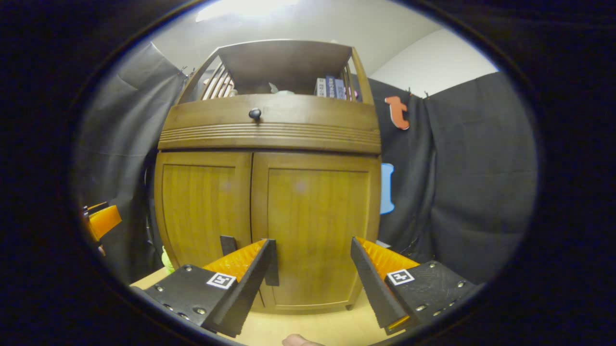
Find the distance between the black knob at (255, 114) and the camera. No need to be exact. Approximately 26cm.
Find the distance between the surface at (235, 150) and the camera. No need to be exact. Approximately 28cm.
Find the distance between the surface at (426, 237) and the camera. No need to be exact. Approximately 75cm.
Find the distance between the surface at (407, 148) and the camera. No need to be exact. Approximately 99cm.
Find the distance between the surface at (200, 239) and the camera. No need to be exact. Approximately 26cm.
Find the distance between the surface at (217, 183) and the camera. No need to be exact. Approximately 27cm.
